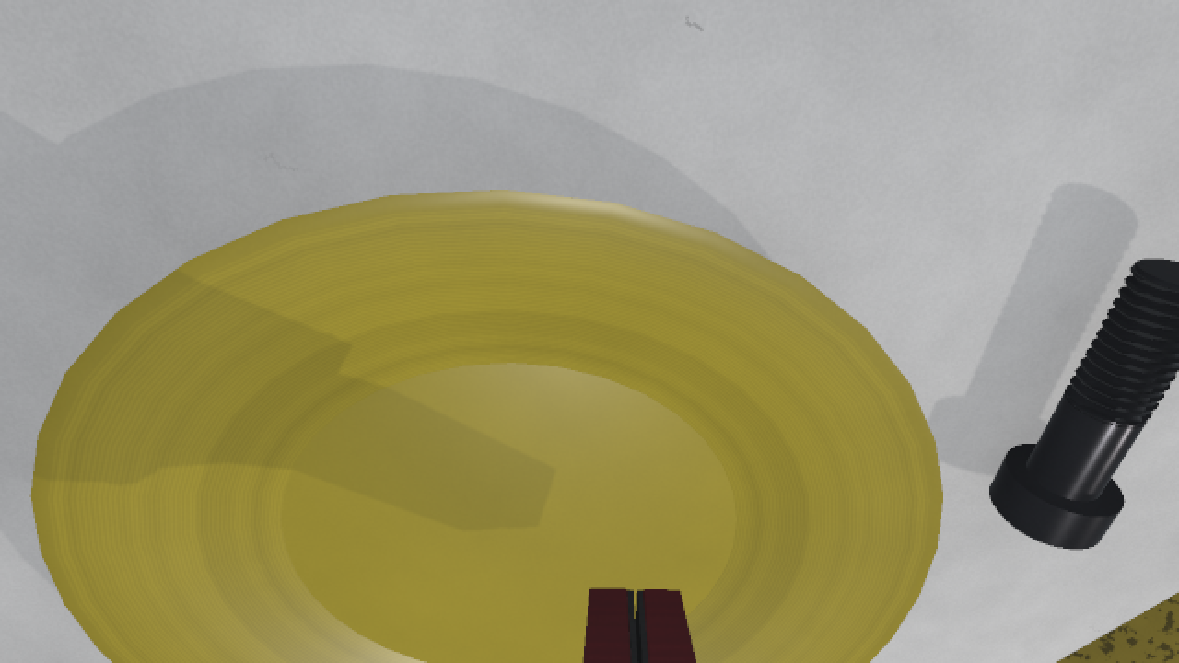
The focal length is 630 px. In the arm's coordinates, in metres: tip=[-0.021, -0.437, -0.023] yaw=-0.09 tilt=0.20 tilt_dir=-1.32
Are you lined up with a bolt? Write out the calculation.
Bolt: pixel (1097, 418)
Where the gripper would land: (622, 538)
Error right in the picture ~ 0.101 m
Error up in the picture ~ 0.049 m
Picture right, in the arm's axes = (cos(yaw), sin(yaw)) = (cos(-0.09), sin(-0.09)) = (0.996, -0.090)
Picture up, in the arm's axes = (-sin(yaw), cos(yaw)) = (0.090, 0.996)
Move = error right * picture right + error up * picture up = 0.101 * (0.996, -0.090) + 0.049 * (0.090, 0.996) = (0.105, 0.040) m
New position = tip + move = (-0.021, -0.437) + (0.105, 0.040) = (0.084, -0.397) m
Distance to move = sqrt(0.105**2 + 0.040**2) = 0.112 m
Lined up (within 0.02 m)? 0.112 >= 0.02, so no
